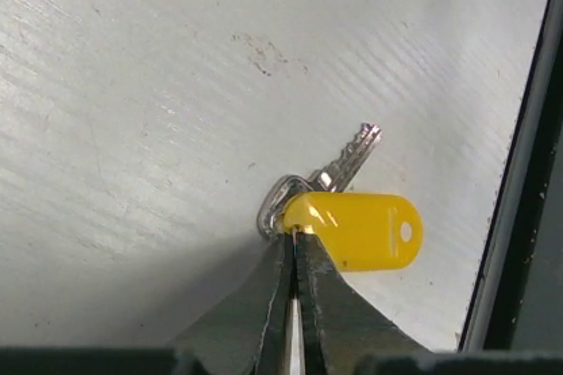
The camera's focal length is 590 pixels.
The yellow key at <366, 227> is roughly 0.8 in across.
